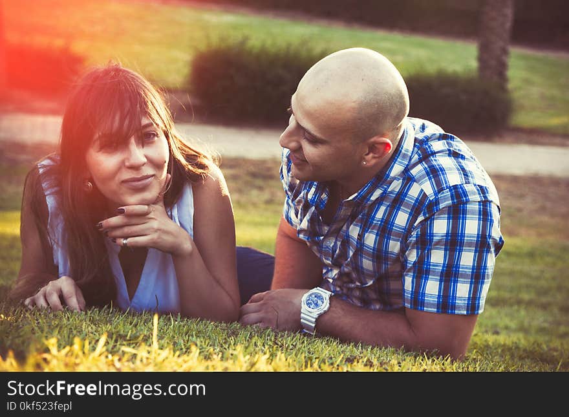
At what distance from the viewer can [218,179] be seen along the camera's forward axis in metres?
3.38

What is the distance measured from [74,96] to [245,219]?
611 centimetres

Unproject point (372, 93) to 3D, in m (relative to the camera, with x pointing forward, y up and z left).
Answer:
(2.85, 0.48, -0.36)

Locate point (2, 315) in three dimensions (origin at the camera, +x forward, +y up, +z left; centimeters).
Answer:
(254, -39, 104)

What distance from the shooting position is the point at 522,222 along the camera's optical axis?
10.2 meters

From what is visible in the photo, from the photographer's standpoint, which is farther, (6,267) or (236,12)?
(236,12)

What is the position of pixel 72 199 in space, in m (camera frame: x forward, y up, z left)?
(3.12, 0.04, 0.96)

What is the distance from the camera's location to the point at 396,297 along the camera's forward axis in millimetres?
3301

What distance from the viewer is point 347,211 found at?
3.17 metres

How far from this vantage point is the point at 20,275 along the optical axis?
3.29m

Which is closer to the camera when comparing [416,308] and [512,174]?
[416,308]

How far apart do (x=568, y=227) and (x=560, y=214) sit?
0.63m

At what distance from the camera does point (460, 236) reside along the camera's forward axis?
9.57 ft

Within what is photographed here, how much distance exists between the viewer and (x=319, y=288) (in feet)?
10.8

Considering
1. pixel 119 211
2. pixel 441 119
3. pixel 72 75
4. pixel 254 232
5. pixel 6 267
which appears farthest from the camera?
pixel 441 119

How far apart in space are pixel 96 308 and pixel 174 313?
0.45m

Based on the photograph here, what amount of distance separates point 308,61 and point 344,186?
11.7 metres

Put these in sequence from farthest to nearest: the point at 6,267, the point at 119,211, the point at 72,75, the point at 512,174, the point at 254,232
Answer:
the point at 512,174, the point at 254,232, the point at 6,267, the point at 72,75, the point at 119,211

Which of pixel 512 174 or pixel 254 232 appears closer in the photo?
pixel 254 232

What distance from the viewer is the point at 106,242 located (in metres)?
3.27

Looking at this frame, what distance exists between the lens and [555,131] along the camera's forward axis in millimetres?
17672

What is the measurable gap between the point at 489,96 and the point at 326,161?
1339cm

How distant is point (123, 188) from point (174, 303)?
66 cm
